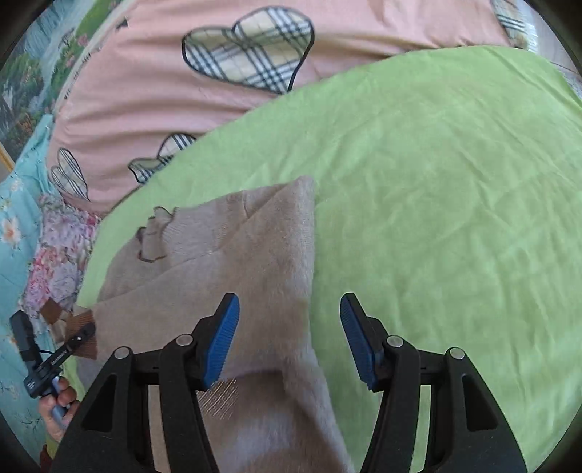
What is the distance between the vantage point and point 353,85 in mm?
258

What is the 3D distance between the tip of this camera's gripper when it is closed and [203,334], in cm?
6.1

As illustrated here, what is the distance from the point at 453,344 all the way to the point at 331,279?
10.0 cm

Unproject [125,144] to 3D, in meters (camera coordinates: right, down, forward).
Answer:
(-0.347, -0.204, 0.352)

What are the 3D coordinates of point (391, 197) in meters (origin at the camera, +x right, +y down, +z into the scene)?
(0.084, -0.036, 0.170)

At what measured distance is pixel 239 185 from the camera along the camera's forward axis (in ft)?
0.916

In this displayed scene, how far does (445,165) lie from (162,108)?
44.3 centimetres

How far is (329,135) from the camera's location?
0.240 m

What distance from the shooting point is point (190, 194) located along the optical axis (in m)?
0.319

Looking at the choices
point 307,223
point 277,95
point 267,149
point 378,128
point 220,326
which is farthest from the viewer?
point 277,95

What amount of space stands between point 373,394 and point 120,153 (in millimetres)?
573

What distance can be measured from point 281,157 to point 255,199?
74 mm

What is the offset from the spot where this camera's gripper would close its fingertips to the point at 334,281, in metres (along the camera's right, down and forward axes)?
(0.032, -0.007, 0.034)

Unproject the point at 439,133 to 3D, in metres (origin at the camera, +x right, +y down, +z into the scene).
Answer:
(0.151, -0.108, 0.170)

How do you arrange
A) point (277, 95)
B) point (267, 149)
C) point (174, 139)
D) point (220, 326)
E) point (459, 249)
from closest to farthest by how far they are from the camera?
point (220, 326)
point (459, 249)
point (267, 149)
point (277, 95)
point (174, 139)

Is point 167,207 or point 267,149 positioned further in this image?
point 167,207

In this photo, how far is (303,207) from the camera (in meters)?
0.193

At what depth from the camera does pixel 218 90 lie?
0.305m

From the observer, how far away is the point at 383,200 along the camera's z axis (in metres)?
0.173

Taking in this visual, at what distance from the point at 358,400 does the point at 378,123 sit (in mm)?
256

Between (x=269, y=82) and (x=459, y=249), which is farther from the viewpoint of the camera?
(x=269, y=82)

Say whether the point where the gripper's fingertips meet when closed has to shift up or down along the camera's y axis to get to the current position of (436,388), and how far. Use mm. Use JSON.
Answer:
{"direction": "down", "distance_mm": 19}

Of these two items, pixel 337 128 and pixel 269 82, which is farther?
pixel 269 82

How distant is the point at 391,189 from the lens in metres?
0.173

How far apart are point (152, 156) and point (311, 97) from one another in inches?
13.41

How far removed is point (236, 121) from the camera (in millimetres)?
337

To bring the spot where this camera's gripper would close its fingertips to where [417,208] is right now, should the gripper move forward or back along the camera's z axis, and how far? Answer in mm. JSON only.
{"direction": "forward", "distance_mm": 22}
